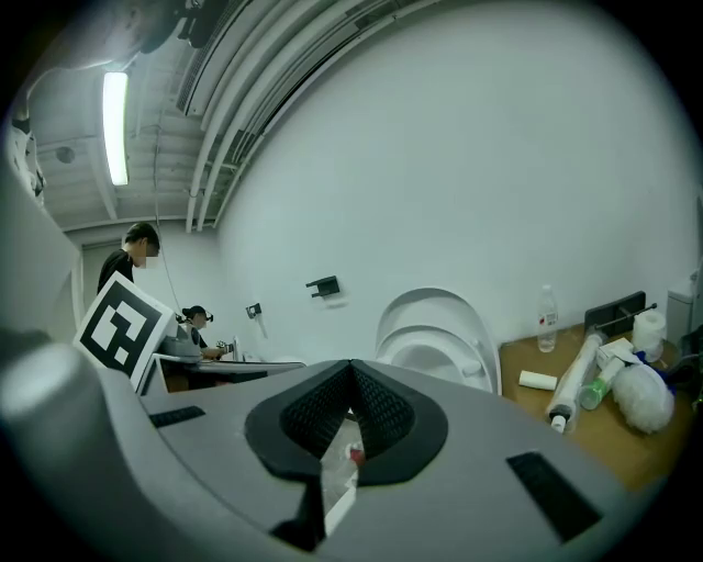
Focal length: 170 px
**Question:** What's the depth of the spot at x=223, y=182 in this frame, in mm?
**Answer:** 1710 mm

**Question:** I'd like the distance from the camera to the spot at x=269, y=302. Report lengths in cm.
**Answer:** 141.7 cm

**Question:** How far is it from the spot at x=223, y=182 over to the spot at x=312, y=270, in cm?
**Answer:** 205.8 cm

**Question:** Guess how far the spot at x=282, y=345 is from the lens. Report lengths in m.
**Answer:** 1.398 m

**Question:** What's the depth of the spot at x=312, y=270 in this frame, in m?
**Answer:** 1.021 m

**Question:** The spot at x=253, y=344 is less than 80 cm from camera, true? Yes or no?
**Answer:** No

